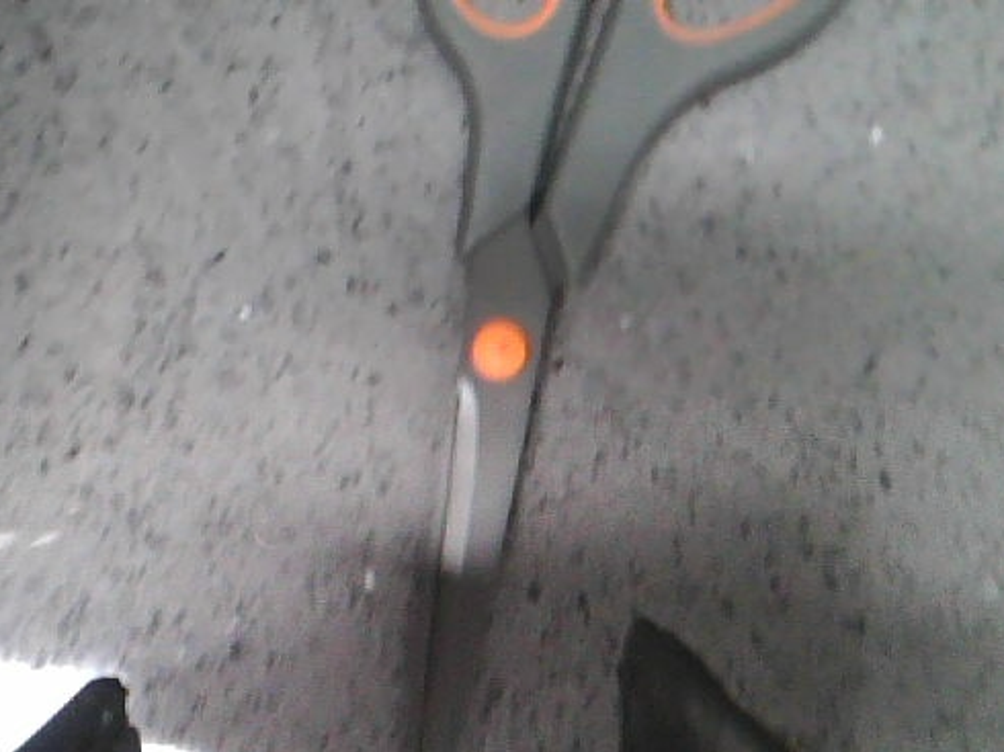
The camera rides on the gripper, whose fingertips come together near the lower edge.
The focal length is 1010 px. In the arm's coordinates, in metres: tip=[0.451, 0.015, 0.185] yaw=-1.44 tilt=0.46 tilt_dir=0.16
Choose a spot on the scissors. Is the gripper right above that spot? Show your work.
Scissors: at (550, 173)
Spot straight below the gripper: (397, 683)
Offset right in the image ≈ 0.029 m
Offset up in the image ≈ 0.090 m
Image right, in the arm's axes = (cos(yaw), sin(yaw)) = (cos(-1.44), sin(-1.44)) = (0.130, -0.991)
Image up, in the arm's axes = (-sin(yaw), cos(yaw)) = (0.991, 0.130)
Move = offset right · image right + offset up · image up = 0.029 · (0.130, -0.991) + 0.090 · (0.991, 0.130) = (0.093, -0.017) m
New position = tip + move = (0.451, 0.015) + (0.093, -0.017) = (0.544, -0.002) m
Length of the move = √(0.093² + (-0.017)²) = 0.095 m
Lined up (within 0.02 m)? 0.095 ≥ 0.02, so no
